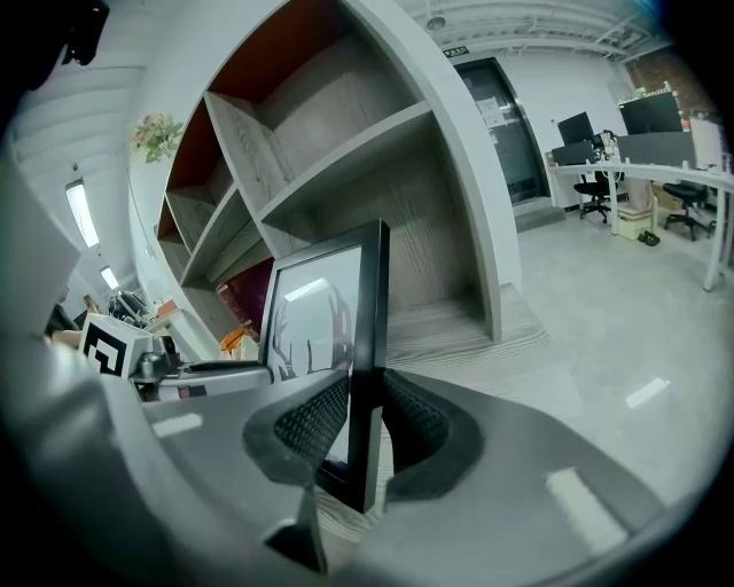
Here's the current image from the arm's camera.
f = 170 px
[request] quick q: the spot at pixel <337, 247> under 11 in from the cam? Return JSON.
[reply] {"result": true}
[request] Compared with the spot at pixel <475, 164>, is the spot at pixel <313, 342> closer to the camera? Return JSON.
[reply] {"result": true}
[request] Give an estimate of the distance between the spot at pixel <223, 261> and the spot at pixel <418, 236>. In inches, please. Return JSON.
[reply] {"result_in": 23.7}
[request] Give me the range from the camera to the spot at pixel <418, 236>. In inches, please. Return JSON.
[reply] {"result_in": 11.3}
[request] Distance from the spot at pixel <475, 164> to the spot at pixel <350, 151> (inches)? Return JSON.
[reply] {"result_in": 8.1}
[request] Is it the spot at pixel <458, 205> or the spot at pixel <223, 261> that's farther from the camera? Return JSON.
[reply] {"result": "spot at pixel <223, 261>"}
